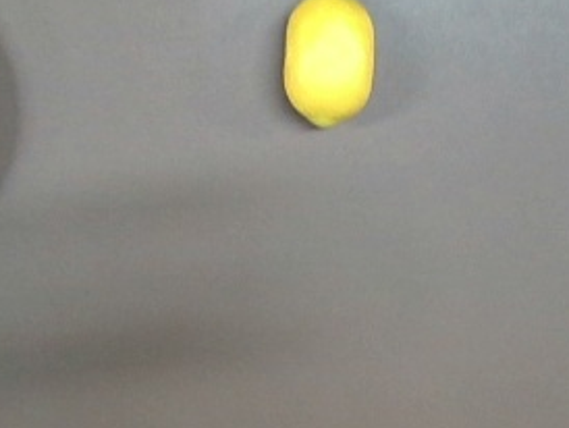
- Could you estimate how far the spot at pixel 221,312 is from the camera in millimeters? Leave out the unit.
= 600
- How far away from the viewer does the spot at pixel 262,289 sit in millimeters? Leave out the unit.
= 596
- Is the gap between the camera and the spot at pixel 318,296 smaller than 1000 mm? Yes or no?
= Yes.
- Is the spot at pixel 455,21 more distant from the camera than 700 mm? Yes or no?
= No.
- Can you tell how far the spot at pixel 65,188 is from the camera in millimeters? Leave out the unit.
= 586
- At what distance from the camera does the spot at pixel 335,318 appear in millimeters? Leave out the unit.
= 598
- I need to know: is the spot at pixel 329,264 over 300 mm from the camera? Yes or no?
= Yes.
